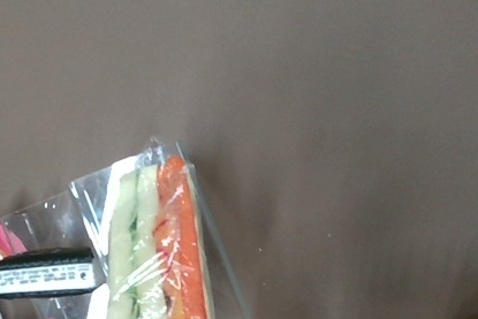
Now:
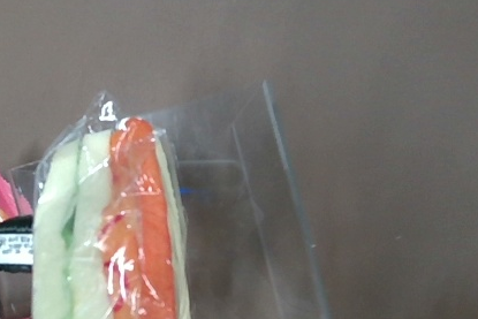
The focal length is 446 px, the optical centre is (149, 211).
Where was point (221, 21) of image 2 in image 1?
[163, 73]
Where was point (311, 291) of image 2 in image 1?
[263, 288]
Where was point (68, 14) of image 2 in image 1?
[38, 80]
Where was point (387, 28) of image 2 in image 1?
[299, 64]
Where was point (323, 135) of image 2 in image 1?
[257, 157]
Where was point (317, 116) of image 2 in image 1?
[251, 143]
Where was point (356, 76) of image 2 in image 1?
[279, 106]
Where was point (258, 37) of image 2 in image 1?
[195, 83]
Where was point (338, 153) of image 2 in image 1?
[271, 171]
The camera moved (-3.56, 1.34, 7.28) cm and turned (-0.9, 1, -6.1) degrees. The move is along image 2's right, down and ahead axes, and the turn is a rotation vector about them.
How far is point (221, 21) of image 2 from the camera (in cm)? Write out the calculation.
In image 1: (163, 73)
Lens distortion: small
Corrected for the turn = (163, 73) rotated by (0.9, -1, 6.1) degrees = (170, 67)
Disparity in x = 170 - 221 = -51 px
Pixels from centre = 170 - 149 = 21 px
Depth = (focal length * move right - pixels from centre * move ahead) / disparity = (446 * (-3.56) - 21 * 7.28) / (-51) = (-1587.76 - 152.88) / (-51) = -1740.64 / (-51) = 34.1 cm
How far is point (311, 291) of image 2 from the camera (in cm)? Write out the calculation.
In image 1: (263, 288)
Lens distortion: small
Corrected for the turn = (263, 288) rotated by (0.9, -1, 6.1) degrees = (246, 292)
Disparity in x = 246 - 311 = -65 px
Pixels from centre = 246 - 149 = 97 px
Depth = (focal length * move right - pixels from centre * move ahead) / disparity = (446 * (-3.56) - 97 * 7.28) / (-65) = (-1587.76 - 706.16) / (-65) = -2293.92 / (-65) = 35.3 cm
